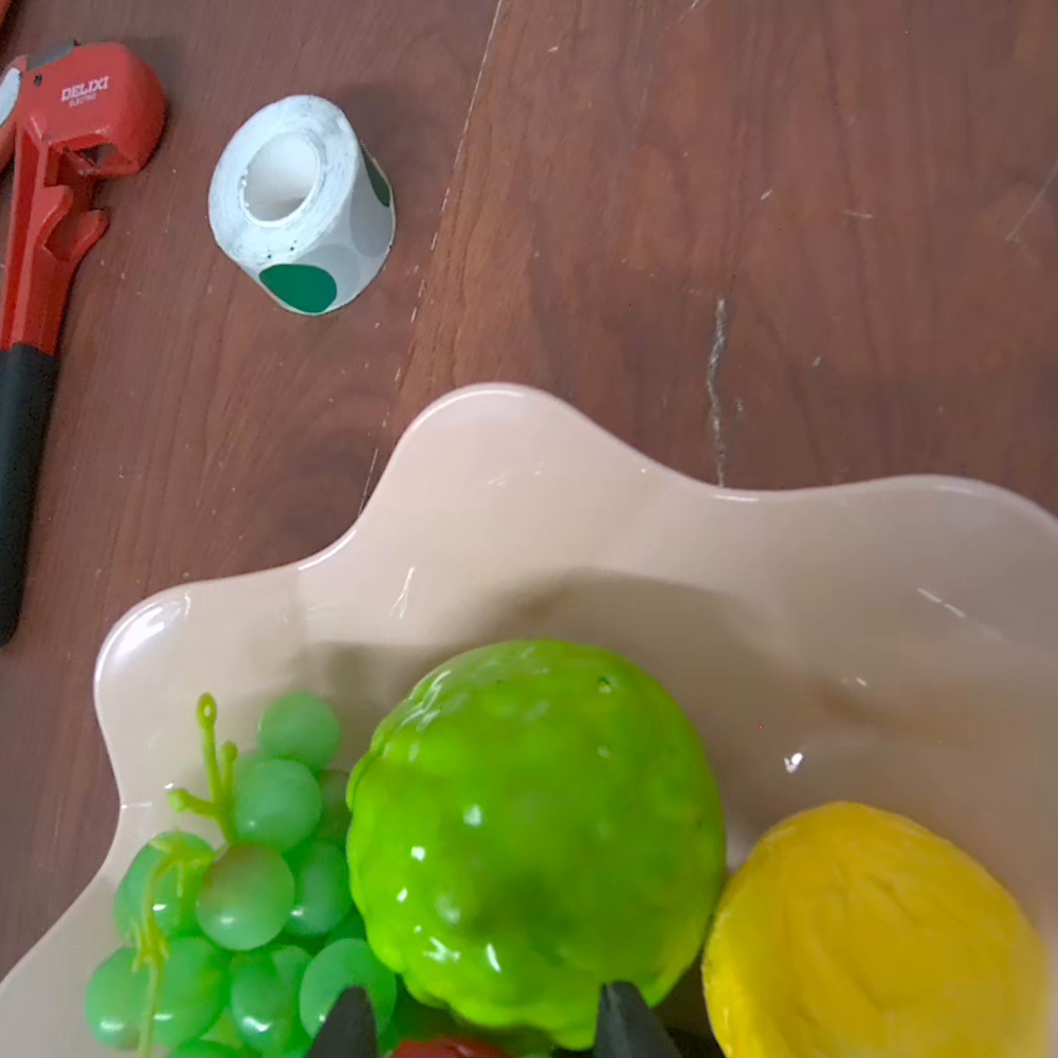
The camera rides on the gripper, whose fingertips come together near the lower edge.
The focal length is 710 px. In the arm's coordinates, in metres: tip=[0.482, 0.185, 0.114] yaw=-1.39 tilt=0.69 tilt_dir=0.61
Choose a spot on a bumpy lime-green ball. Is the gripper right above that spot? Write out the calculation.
Bumpy lime-green ball: pixel (537, 817)
Going straight down, the gripper lands at: (525, 975)
Gap right in the picture: about 0.002 m
Gap up in the picture: about 0.023 m
Picture right, in the arm's axes = (cos(yaw), sin(yaw)) = (cos(-1.39), sin(-1.39)) = (0.180, -0.984)
Picture up, in the arm's axes = (-sin(yaw), cos(yaw)) = (0.984, 0.180)
Move = gap right * picture right + gap up * picture up = 0.002 * (0.180, -0.984) + 0.023 * (0.984, 0.180) = (0.023, 0.002) m
Goal = tip + move = (0.482, 0.185) + (0.023, 0.002) = (0.505, 0.187) m
Distance to move = sqrt(0.023^2 + 0.002^2) = 0.023 m
Lined up (within 0.02 m)? 0.023 >= 0.02, so no
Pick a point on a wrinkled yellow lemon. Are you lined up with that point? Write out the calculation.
Wrinkled yellow lemon: pixel (876, 967)
Going straight down, the gripper lands at: (525, 975)
Gap right in the picture: about 0.052 m
Gap up in the picture: about 0.003 m
Picture right, in the arm's axes = (cos(yaw), sin(yaw)) = (cos(-1.39), sin(-1.39)) = (0.180, -0.984)
Picture up, in the arm's axes = (-sin(yaw), cos(yaw)) = (0.984, 0.180)
Move = gap right * picture right + gap up * picture up = 0.052 * (0.180, -0.984) + 0.003 * (0.984, 0.180) = (0.012, -0.051) m
Goal = tip + move = (0.482, 0.185) + (0.012, -0.051) = (0.494, 0.134) m
Distance to move = sqrt(0.012^2 + (-0.051)^2) = 0.052 m
Lined up (within 0.02 m)? 0.052 >= 0.02, so no
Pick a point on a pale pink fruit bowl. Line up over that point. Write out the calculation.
Pale pink fruit bowl: pixel (876, 632)
Going straight down, the gripper lands at: (525, 975)
Gap right in the picture: about 0.060 m
Gap up in the picture: about 0.053 m
Picture right, in the arm's axes = (cos(yaw), sin(yaw)) = (cos(-1.39), sin(-1.39)) = (0.180, -0.984)
Picture up, in the arm's axes = (-sin(yaw), cos(yaw)) = (0.984, 0.180)
Move = gap right * picture right + gap up * picture up = 0.060 * (0.180, -0.984) + 0.053 * (0.984, 0.180) = (0.063, -0.049) m
Goal = tip + move = (0.482, 0.185) + (0.063, -0.049) = (0.545, 0.136) m
Distance to move = sqrt(0.063^2 + (-0.049)^2) = 0.080 m
Lined up to begin with (within 0.02 m)? 0.080 >= 0.02, so no
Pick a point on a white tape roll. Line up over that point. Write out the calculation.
White tape roll: pixel (297, 187)
Going straight down, the gripper lands at: (525, 975)
Gap right in the picture: about -0.086 m
Gap up in the picture: about 0.195 m
Picture right, in the arm's axes = (cos(yaw), sin(yaw)) = (cos(-1.39), sin(-1.39)) = (0.180, -0.984)
Picture up, in the arm's axes = (-sin(yaw), cos(yaw)) = (0.984, 0.180)
Move = gap right * picture right + gap up * picture up = -0.086 * (0.180, -0.984) + 0.195 * (0.984, 0.180) = (0.176, 0.120) m
Goal = tip + move = (0.482, 0.185) + (0.176, 0.120) = (0.658, 0.305) m
Distance to move = sqrt(0.176^2 + 0.120^2) = 0.213 m
Lined up to begin with (within 0.02 m)? 0.213 >= 0.02, so no
